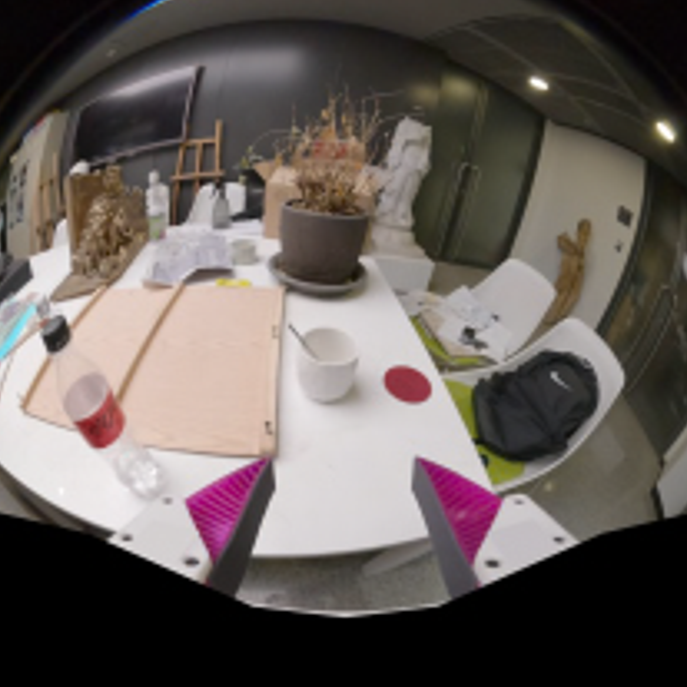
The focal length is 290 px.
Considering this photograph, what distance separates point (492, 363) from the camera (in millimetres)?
1091

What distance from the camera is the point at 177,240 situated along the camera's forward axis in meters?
0.889

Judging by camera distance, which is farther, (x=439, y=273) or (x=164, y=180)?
(x=439, y=273)

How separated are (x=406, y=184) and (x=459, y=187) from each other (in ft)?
3.753

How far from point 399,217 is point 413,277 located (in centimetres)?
55.8

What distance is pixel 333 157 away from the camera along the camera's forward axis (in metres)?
0.629

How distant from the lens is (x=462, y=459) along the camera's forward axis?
15.47 inches

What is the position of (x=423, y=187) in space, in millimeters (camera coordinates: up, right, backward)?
(1735, 872, -2791)

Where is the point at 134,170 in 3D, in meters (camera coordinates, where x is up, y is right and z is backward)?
(1.677, -2.001, -1.789)

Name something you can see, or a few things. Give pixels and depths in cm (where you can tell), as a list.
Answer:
- white mug (326, 363)
- small red disc (409, 383): 51.1 cm
- black bag (535, 406): 71.4 cm
- clear plastic bottle (131, 469)
- potted dry plant (326, 224): 60.4 cm
- white round table (340, 449): 38.4 cm

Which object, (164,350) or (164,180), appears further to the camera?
(164,180)

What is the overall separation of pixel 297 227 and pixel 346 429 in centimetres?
45.9

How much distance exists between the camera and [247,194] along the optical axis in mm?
1772

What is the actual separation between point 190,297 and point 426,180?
299.3 centimetres

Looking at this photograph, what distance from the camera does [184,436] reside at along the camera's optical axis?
34.7cm

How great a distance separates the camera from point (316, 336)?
0.453 meters

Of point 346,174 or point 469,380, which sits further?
point 469,380

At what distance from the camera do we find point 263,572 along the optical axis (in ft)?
2.756
